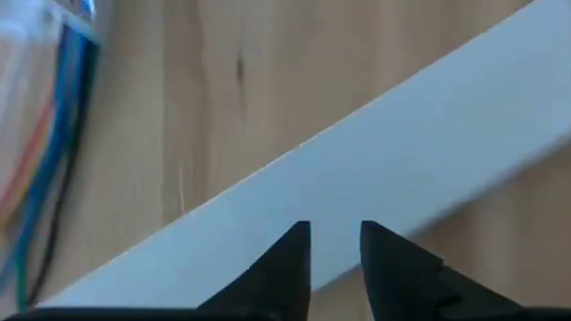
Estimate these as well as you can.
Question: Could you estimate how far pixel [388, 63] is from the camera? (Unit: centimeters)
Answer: 14.0cm

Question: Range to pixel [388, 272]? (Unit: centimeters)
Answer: 7.5cm

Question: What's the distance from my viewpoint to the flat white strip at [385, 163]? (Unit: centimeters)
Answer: 13.8cm

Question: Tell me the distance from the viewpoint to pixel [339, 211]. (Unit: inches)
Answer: 5.4in

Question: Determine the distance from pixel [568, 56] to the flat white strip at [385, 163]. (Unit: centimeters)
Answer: 8.8cm

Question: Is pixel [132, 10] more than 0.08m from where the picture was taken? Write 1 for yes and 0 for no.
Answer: 1

